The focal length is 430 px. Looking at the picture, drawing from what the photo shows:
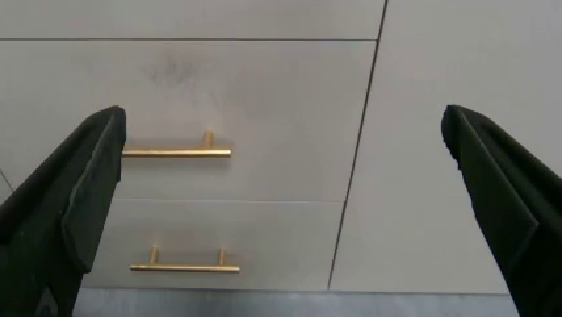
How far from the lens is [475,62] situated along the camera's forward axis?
37.4 centimetres

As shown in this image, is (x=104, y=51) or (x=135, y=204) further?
(x=135, y=204)

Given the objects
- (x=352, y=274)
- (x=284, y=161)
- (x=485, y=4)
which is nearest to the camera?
(x=485, y=4)

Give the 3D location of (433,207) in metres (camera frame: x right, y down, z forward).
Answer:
(0.184, 0.058, 0.536)

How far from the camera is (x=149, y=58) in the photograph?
0.355m

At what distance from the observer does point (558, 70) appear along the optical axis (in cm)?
38.6

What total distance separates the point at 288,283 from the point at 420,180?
11.26 inches

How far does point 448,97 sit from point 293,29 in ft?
0.541

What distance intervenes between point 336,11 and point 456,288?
553 mm

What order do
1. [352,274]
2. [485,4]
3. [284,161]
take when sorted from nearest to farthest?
[485,4] → [284,161] → [352,274]

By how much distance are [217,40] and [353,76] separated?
12.4cm

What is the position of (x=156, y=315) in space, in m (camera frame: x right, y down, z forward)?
(-0.216, 0.270, 0.752)

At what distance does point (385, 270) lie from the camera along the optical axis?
65.2 cm

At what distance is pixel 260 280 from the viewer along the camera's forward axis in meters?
0.670

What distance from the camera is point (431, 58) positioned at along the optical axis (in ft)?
1.207

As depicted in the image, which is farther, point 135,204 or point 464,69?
point 135,204

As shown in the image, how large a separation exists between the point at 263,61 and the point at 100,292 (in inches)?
24.25

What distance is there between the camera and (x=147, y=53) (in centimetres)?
35.2

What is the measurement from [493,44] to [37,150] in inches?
17.74

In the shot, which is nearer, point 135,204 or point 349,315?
point 135,204

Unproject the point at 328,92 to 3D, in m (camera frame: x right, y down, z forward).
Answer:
(0.043, -0.060, 0.392)

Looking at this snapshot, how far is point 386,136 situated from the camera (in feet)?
1.437

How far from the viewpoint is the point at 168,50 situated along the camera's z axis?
0.350 metres
